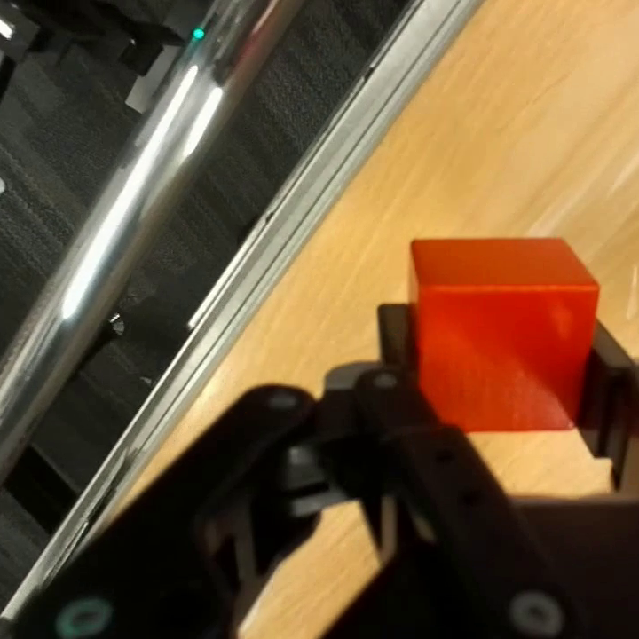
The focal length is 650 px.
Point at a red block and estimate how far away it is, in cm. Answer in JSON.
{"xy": [503, 354], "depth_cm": 14.1}
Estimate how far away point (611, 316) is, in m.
0.208
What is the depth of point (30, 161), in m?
1.068
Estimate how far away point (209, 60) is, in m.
0.194
